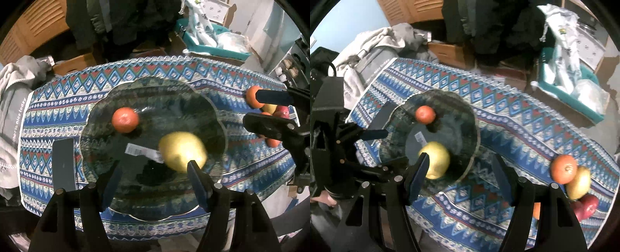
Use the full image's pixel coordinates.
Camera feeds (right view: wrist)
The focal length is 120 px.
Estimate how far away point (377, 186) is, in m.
0.066
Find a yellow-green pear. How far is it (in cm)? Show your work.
Location: (437, 157)
Opposite edges: (430, 141), (441, 177)
Apparent size = √((441 − 430)² + (177 − 141)²) = 38 px
Physical size ≈ 7.1 cm
Distance = focal length × physical size / apparent size = 120 × 7.1 / 38 = 22.4 cm
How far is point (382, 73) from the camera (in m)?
0.403
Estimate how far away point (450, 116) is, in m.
0.277
